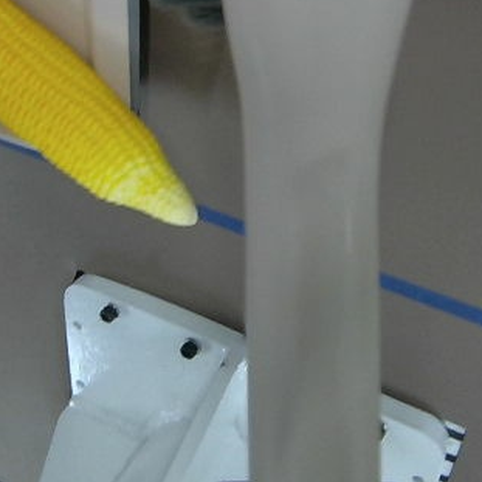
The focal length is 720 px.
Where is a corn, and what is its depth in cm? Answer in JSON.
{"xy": [16, 68], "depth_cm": 34.0}
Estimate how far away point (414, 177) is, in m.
0.340
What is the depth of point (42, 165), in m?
0.451
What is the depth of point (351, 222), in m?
0.095
